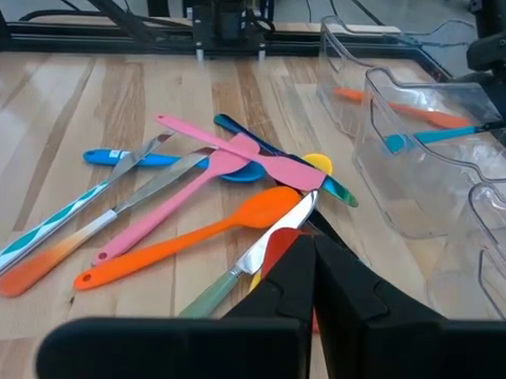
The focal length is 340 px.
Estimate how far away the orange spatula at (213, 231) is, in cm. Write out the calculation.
Actual size ≈ 20.4 cm
Edge pixels: (83, 290), (300, 193)
Size in the image = sqrt((300 - 83)^2 + (290 - 193)^2) = 238 px
Distance = focal length * actual size / size in the image = 340 * 20.4 / 238 = 29.1 cm
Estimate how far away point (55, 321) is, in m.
0.251
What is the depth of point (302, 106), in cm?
50.6
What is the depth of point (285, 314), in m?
0.060
